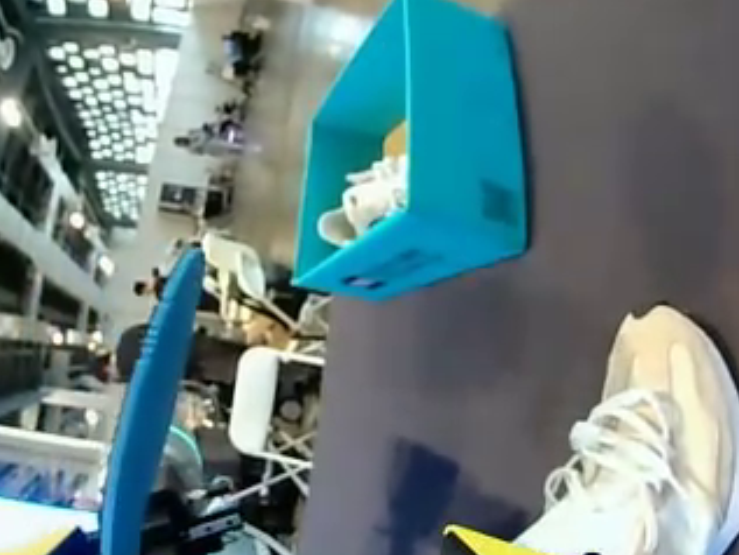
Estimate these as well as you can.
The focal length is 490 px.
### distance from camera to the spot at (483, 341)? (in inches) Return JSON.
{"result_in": 20.5}

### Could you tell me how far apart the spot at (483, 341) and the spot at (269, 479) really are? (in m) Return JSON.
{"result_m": 2.323}

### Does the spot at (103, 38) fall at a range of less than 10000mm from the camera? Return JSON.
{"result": true}

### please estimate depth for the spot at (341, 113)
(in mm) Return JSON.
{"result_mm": 792}

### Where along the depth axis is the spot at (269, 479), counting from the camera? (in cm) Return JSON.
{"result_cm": 249.2}

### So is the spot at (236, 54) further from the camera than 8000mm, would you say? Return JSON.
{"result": false}

